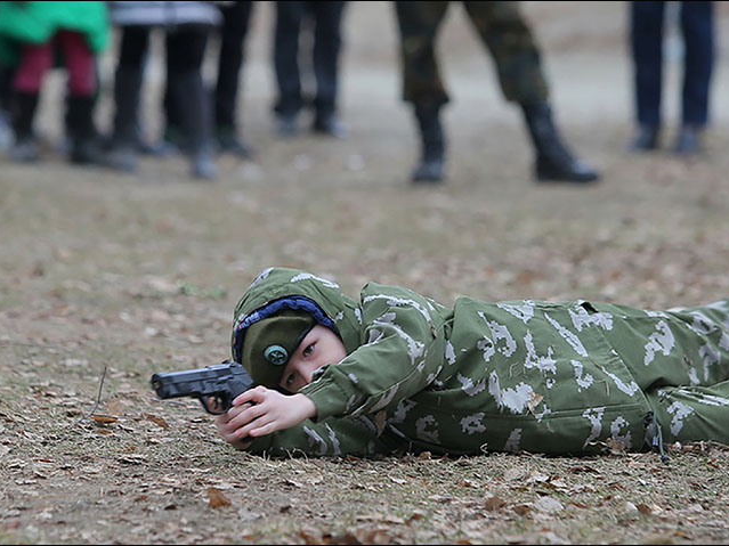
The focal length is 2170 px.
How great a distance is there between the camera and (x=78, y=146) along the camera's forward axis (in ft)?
54.2

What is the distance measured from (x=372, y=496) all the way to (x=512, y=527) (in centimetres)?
53

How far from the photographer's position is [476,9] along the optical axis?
1483 cm

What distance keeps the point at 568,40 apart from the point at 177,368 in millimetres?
28564

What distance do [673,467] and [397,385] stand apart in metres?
0.90

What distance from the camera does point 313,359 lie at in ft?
19.2

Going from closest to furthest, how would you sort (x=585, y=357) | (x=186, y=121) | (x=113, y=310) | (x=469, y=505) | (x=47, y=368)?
(x=469, y=505) < (x=585, y=357) < (x=47, y=368) < (x=113, y=310) < (x=186, y=121)

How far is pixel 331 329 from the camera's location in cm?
588

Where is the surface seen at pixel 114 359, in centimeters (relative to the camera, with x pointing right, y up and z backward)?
(-97, -34, -842)

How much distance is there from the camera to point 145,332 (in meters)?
9.47

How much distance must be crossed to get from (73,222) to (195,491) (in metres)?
8.76

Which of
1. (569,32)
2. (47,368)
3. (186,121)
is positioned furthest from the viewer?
(569,32)

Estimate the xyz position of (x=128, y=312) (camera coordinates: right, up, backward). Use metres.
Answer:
(-1.11, -0.19, -10.13)

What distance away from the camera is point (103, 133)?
67.0ft

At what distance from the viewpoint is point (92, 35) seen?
50.0 feet

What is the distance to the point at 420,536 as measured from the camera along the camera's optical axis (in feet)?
15.0

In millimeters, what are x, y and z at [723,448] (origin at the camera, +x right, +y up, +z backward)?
(1059, -518, -6393)

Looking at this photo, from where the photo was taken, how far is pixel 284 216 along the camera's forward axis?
15.1 metres

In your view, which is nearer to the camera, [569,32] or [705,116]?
[705,116]

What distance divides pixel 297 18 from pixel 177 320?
1015cm

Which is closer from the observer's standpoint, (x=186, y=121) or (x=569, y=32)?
(x=186, y=121)

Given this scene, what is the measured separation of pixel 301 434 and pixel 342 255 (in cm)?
704

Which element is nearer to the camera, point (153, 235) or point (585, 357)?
point (585, 357)
